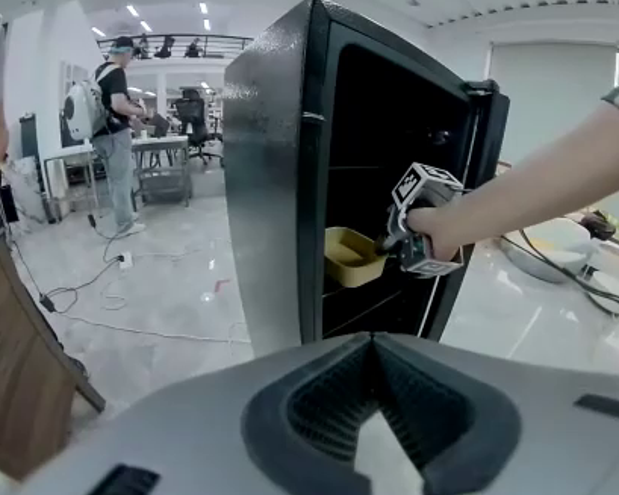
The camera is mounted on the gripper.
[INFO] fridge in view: Yep.
